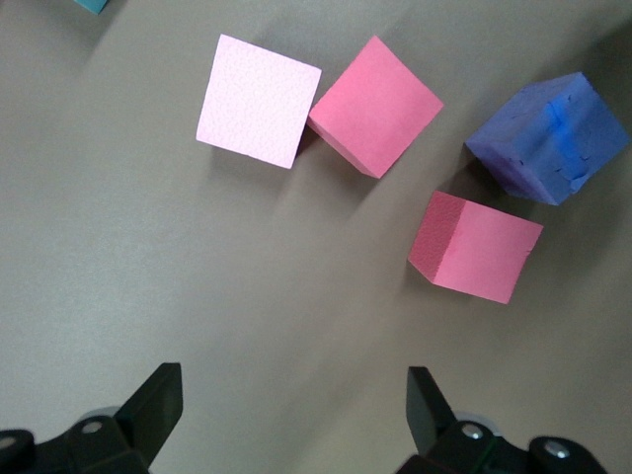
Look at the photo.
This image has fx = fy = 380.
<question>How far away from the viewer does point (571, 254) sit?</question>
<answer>Depth: 32.7 centimetres.</answer>
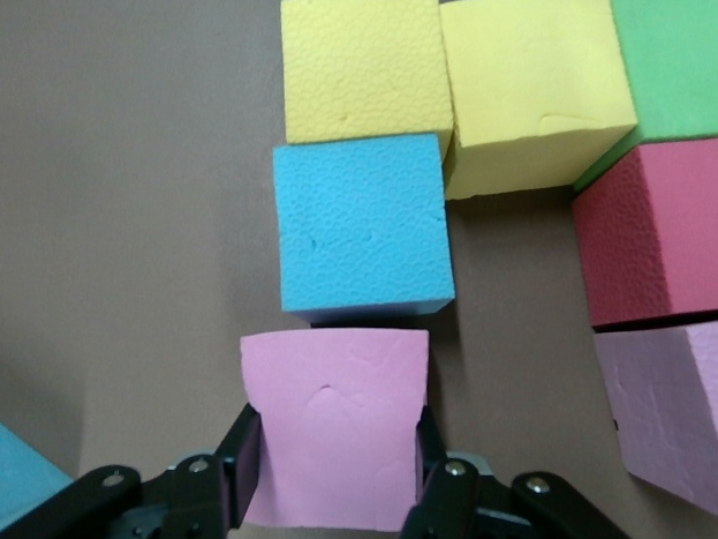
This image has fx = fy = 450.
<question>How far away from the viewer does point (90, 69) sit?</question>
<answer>Depth: 24.1 centimetres.</answer>
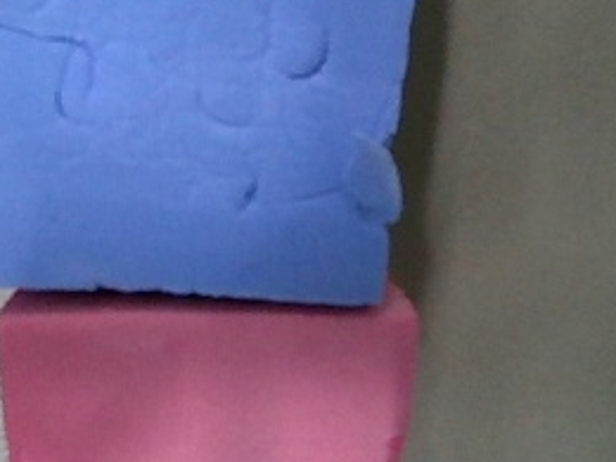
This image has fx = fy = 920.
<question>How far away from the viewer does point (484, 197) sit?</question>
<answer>Depth: 18.7 centimetres.</answer>
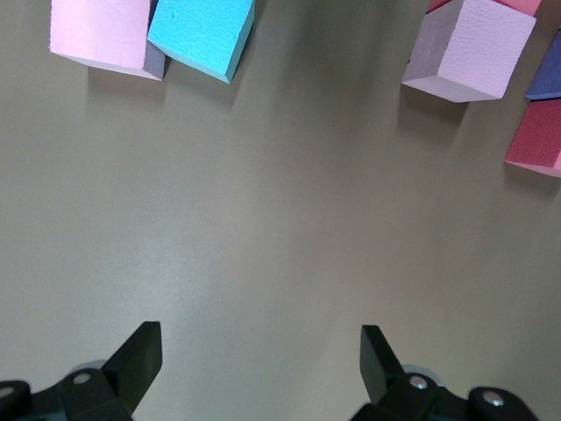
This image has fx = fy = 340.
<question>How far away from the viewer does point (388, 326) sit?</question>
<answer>Depth: 38.2 centimetres.</answer>
